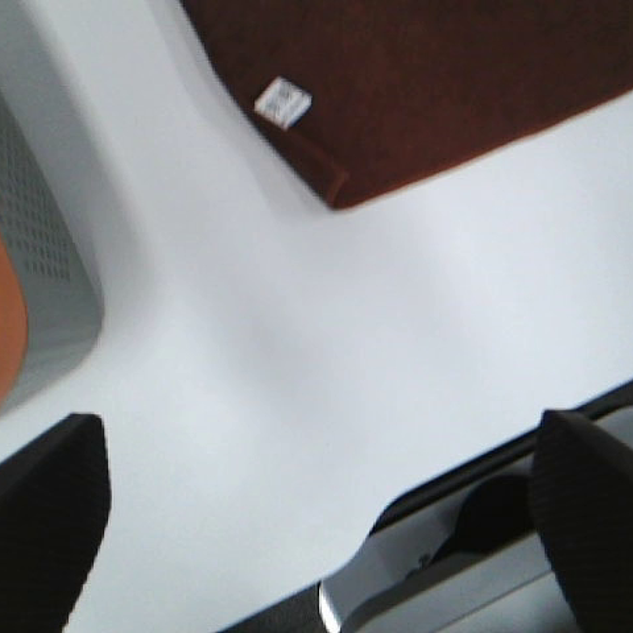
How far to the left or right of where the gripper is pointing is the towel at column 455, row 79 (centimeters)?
The side-to-side move that centers the gripper on the towel at column 455, row 79 is 9.4 cm right.
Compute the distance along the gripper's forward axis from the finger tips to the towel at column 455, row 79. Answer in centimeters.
Measured along the approach axis, the fingertips are short of the towel at column 455, row 79 by 34.9 cm.
